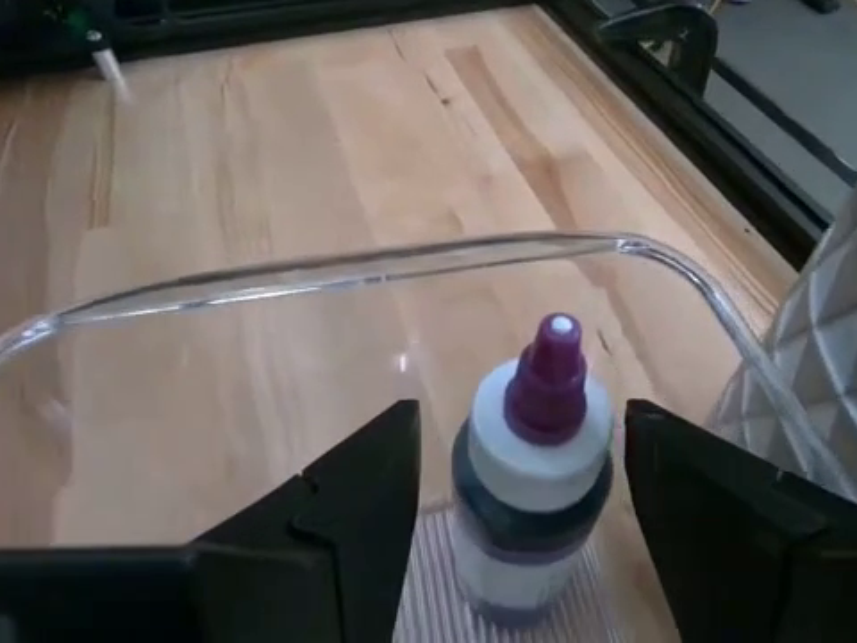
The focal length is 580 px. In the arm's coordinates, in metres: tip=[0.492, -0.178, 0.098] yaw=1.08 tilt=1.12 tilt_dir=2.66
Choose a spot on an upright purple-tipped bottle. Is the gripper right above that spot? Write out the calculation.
Upright purple-tipped bottle: pixel (532, 474)
Spot straight below the gripper: (529, 420)
Error right in the image ≈ 0.000 m
Error up in the image ≈ -0.011 m
Image right, in the arm's axes = (cos(yaw), sin(yaw)) = (cos(1.08), sin(1.08)) = (0.471, 0.882)
Image up, in the arm's axes = (-sin(yaw), cos(yaw)) = (-0.882, 0.471)
Move = error right * image right + error up * image up = 0.000 * (0.471, 0.882) + (-0.011) * (-0.882, 0.471) = (0.010, -0.005) m
Target = tip + move = (0.492, -0.178) + (0.010, -0.005) = (0.502, -0.183) m
Distance to move = sqrt(0.010^2 + (-0.005)^2) = 0.011 m
Lined up (within 0.02 m)? 0.011 < 0.02, so yes
